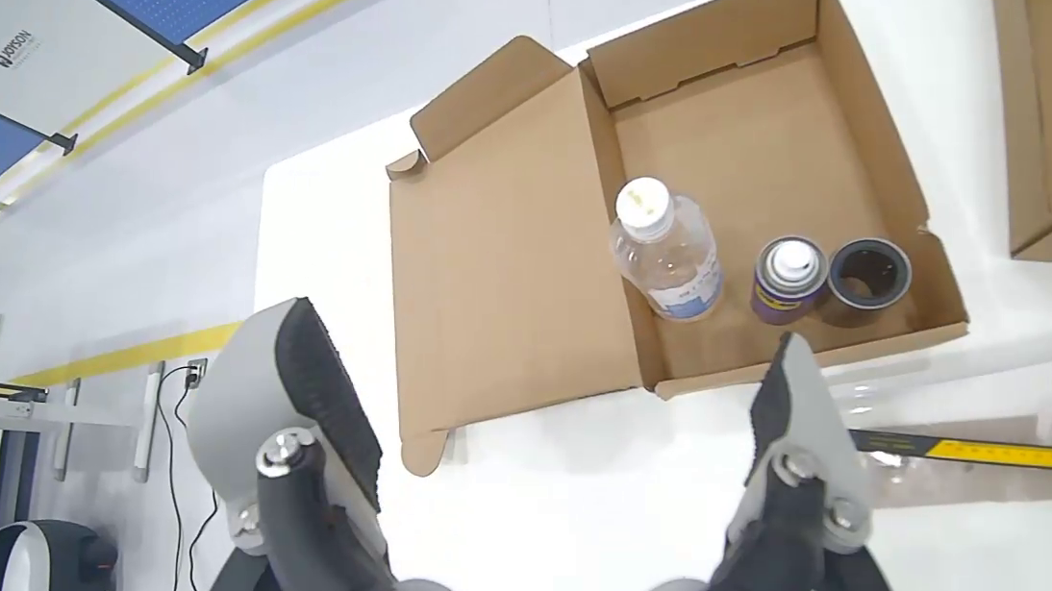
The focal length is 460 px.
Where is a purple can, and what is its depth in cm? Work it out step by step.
Position in the image: (789, 277)
Edge pixels: (754, 275), (824, 286)
Span in the image = sqrt((824 - 754)^2 + (286 - 275)^2) = 71 px
Real span: about 4.4 cm
Distance from the camera = focal length * real span / span in the image = 460 * 4.4 / 71 = 28.5 cm
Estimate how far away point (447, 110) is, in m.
0.474
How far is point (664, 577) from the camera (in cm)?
37.7
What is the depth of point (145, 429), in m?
1.786
